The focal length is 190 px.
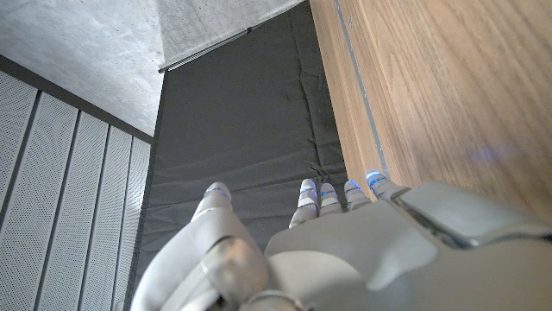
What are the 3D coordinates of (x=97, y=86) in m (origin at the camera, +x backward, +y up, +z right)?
(-1.190, 0.447, -1.114)

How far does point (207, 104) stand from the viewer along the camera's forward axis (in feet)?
2.998

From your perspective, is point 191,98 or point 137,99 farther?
point 137,99

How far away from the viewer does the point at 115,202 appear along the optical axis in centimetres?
138.7

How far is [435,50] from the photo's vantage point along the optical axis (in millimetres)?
146

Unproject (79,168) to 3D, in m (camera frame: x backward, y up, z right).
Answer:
(-1.207, -0.022, -1.245)

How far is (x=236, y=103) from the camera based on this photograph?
86.0cm

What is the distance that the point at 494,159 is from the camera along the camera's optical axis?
11.4 cm

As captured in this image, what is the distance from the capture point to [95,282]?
1.192 meters

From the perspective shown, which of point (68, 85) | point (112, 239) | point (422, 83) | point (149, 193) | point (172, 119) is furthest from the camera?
point (112, 239)

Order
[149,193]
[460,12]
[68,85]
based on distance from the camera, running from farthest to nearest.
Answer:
1. [68,85]
2. [149,193]
3. [460,12]

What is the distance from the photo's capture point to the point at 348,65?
0.372m

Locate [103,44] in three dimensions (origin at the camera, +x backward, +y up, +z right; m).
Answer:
(-0.960, 0.556, -0.874)

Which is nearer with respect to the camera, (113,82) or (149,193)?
(149,193)

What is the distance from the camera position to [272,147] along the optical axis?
2.430 ft

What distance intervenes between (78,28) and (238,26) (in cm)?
72.6

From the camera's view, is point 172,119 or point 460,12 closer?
point 460,12

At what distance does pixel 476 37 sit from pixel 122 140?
1915mm

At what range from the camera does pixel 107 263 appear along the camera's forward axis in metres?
1.274

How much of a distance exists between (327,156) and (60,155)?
152.3 centimetres

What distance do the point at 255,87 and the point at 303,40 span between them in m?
0.278

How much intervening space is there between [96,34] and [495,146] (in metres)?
1.400

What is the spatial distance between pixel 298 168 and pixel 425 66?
1.738ft
